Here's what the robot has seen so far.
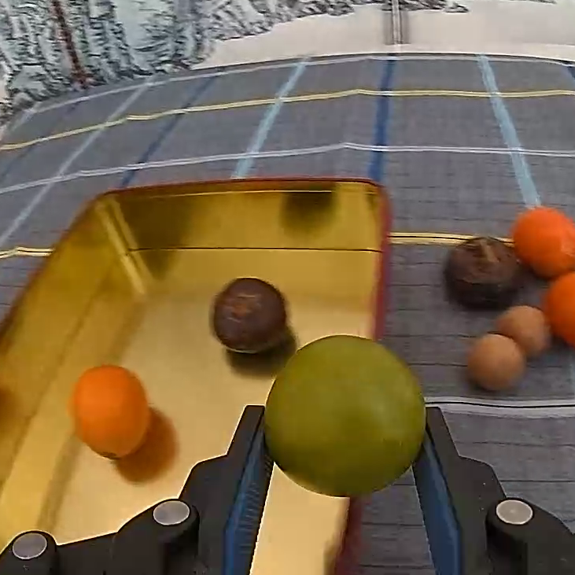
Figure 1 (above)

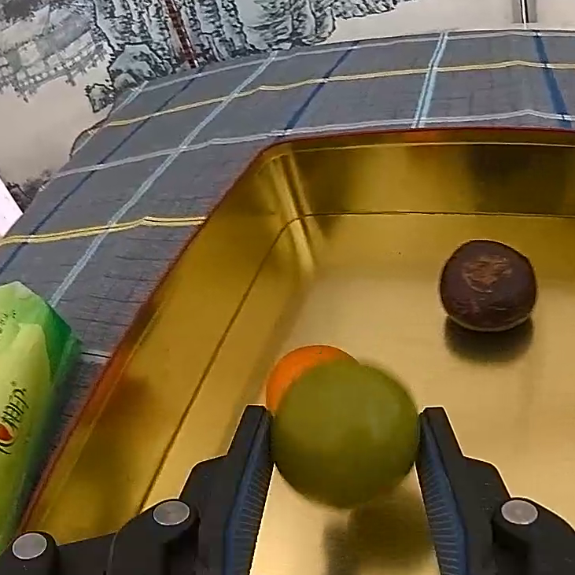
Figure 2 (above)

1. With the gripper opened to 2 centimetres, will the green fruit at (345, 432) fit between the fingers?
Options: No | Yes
No
